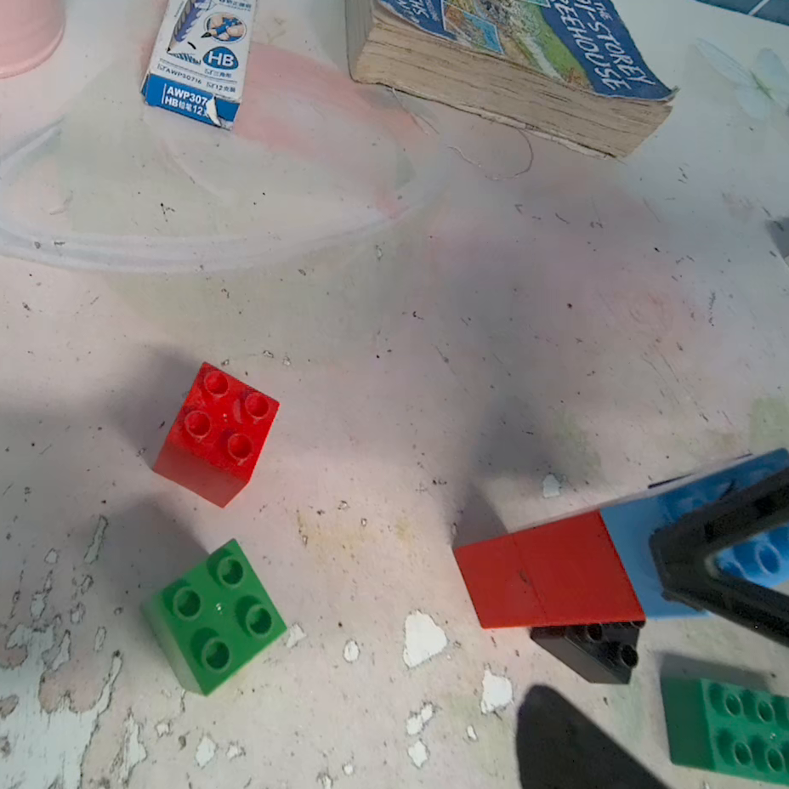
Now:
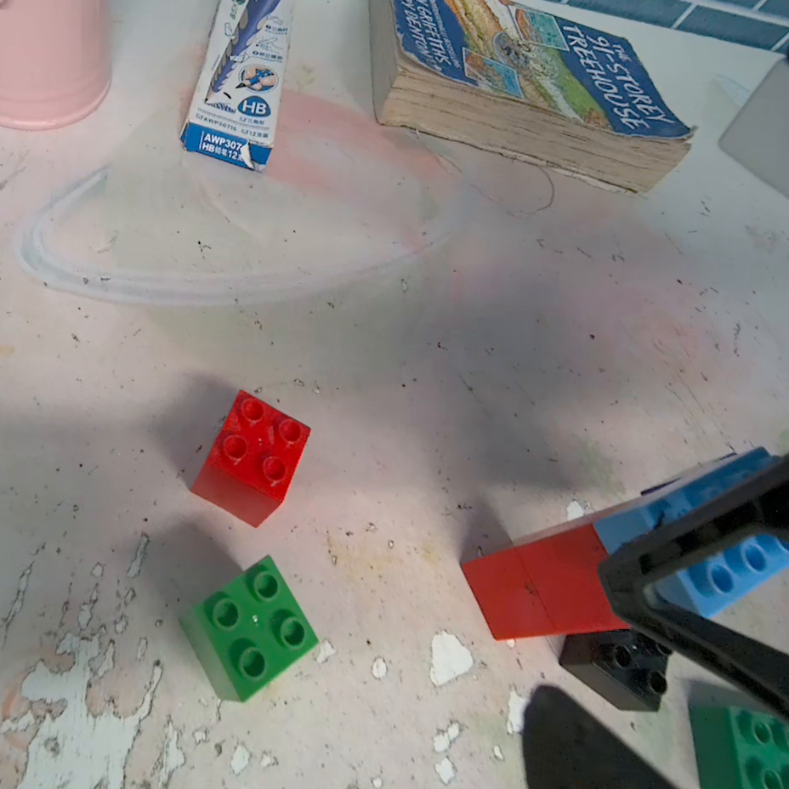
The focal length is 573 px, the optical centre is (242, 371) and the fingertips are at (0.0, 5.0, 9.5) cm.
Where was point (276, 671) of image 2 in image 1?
[242, 661]
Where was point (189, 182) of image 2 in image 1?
[150, 139]
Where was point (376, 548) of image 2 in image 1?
[348, 527]
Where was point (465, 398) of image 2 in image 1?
[441, 370]
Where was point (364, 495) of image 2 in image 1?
[336, 472]
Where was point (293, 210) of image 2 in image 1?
[263, 171]
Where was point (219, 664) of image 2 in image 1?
[181, 655]
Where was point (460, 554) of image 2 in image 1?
[434, 531]
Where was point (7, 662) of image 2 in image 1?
out of view
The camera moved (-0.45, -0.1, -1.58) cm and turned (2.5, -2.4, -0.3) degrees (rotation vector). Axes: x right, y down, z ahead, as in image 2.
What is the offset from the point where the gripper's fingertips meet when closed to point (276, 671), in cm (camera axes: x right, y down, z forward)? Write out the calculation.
Same point in image 1: (242, 661)
Lens distortion: small, but non-square pixels can throw off triangulation
Estimated depth ~ 18.7 cm
Right of the camera ~ 1.1 cm
Down from the camera ~ 9.1 cm
Offset = (right, down, depth) - fingertips = (1.1, 9.1, 18.7) - (0.0, 5.0, 9.5) = (1.1, 4.1, 9.2) cm
Is that point where the fingertips would close? no
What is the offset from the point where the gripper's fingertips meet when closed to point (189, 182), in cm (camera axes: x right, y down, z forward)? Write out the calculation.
Same point in image 1: (150, 139)
Lens distortion: small, but non-square pixels can throw off triangulation
Estimated depth ~ 31.3 cm
Right of the camera ~ -2.9 cm
Down from the camera ~ -9.7 cm
Offset = (right, down, depth) - fingertips = (-2.9, -9.7, 31.3) - (0.0, 5.0, 9.5) = (-2.9, -14.7, 21.8) cm
Is that point where the fingertips would close? no
